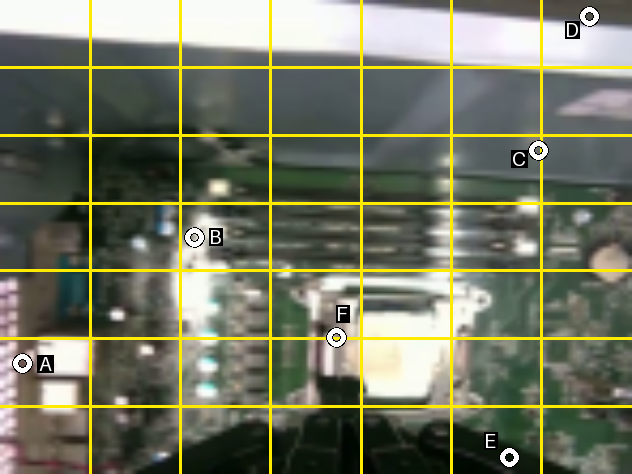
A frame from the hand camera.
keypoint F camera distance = 20 cm
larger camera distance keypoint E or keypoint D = keypoint E
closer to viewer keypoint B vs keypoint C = keypoint C
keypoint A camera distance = 16 cm
